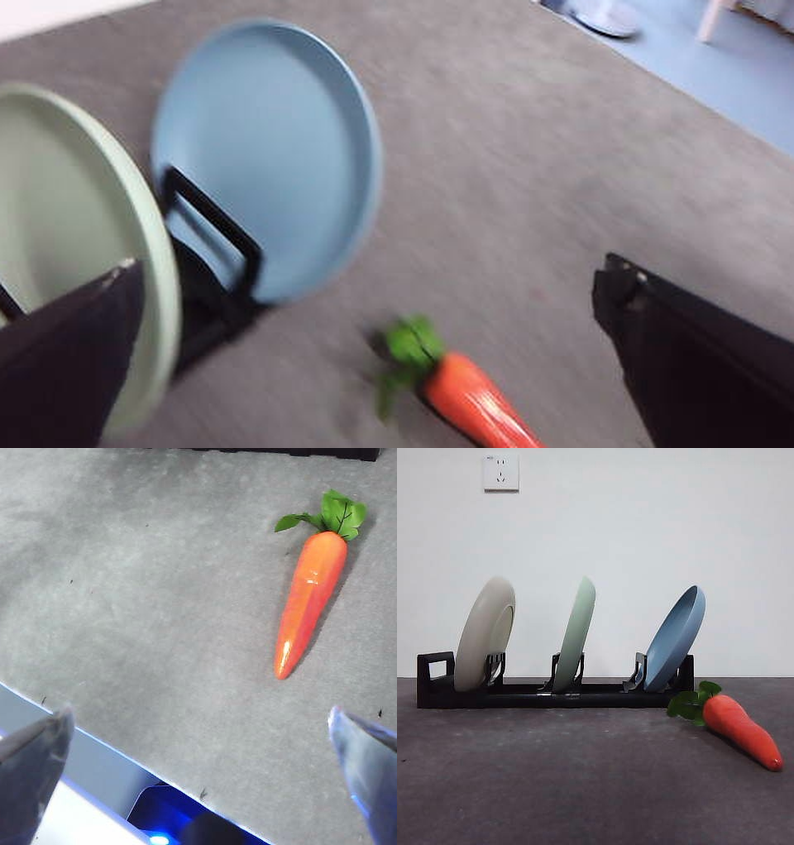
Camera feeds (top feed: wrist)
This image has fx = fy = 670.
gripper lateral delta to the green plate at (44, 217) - left by 21 centimetres
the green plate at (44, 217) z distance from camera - 43 centimetres
